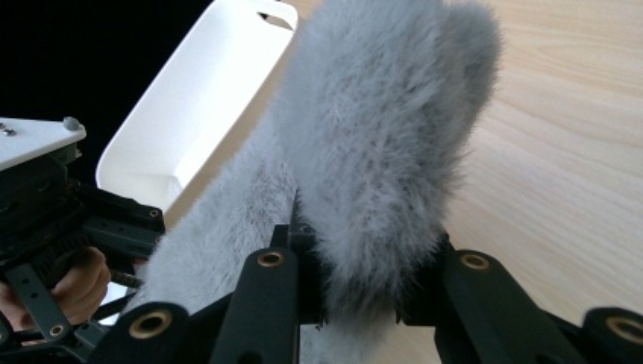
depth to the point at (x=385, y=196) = 2.8 in
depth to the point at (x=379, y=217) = 2.8 in
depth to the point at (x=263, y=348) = 1.9 in
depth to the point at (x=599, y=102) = 8.6 in
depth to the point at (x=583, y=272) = 7.5 in
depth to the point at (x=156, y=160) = 17.7 in
